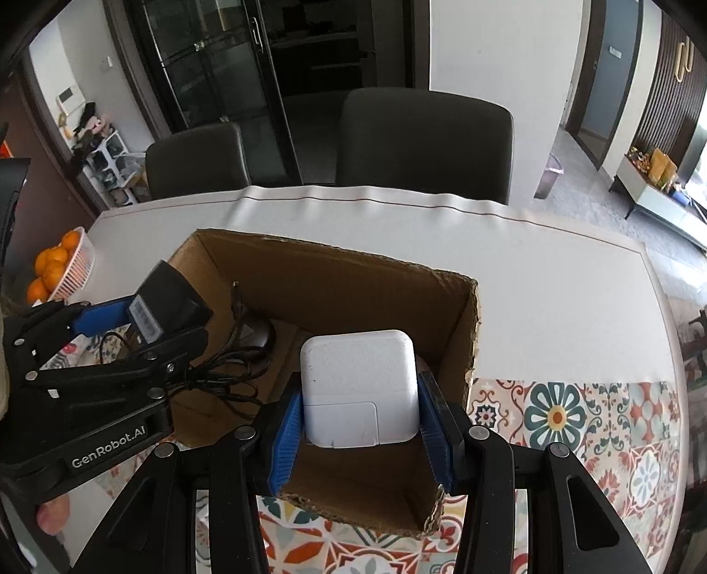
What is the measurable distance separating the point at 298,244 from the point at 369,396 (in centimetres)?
12.7

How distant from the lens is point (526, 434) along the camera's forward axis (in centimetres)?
22.9

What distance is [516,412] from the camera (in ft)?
0.806

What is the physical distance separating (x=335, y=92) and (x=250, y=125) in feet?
6.289

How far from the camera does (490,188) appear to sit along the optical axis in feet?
1.748

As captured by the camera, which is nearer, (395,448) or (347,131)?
(395,448)

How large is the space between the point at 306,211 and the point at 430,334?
1.021 ft

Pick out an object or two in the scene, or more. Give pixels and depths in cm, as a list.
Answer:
- patterned tile mat (586, 418): 22.1 cm
- white square charger (360, 385): 9.7 cm

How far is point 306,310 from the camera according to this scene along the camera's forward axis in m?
0.265

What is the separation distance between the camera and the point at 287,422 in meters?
0.081

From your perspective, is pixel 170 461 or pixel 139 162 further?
pixel 139 162

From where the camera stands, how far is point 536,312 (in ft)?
1.006

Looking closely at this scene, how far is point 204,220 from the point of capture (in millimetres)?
478

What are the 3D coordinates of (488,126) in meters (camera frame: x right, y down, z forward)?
(0.272, -0.336, 0.466)

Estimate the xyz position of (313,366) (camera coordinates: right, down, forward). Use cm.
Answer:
(-1.5, 2.9, 10.1)

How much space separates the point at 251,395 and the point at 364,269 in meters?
0.189

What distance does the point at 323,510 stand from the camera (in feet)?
0.328
